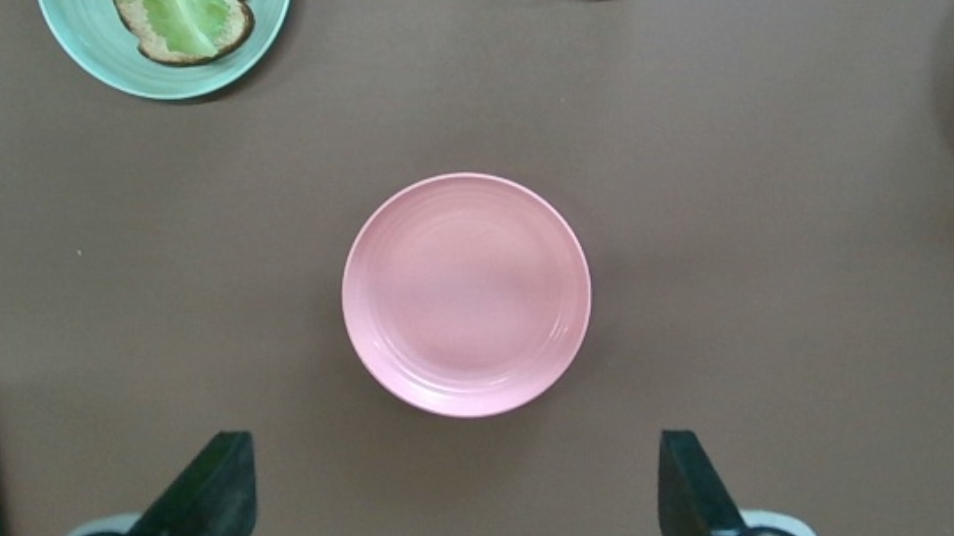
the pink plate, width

19.7 cm

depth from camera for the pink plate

56.6 cm

